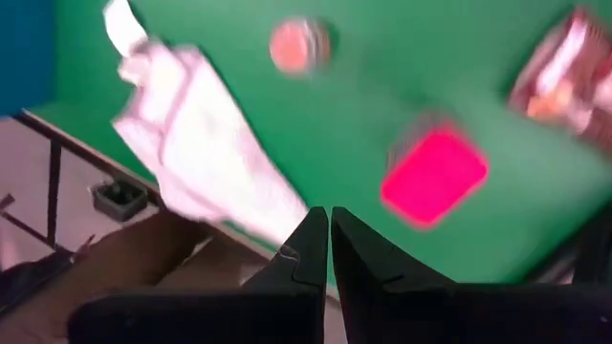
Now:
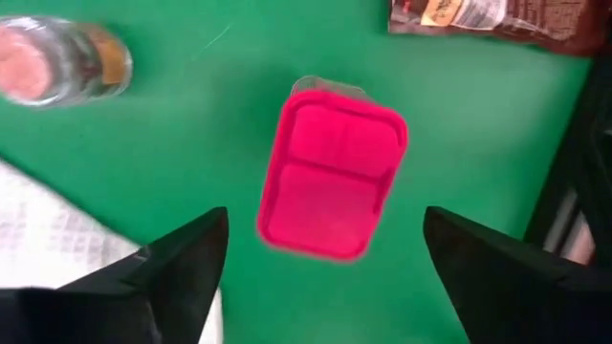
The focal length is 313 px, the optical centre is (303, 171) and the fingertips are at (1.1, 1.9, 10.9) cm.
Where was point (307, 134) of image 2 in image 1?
[432, 155]
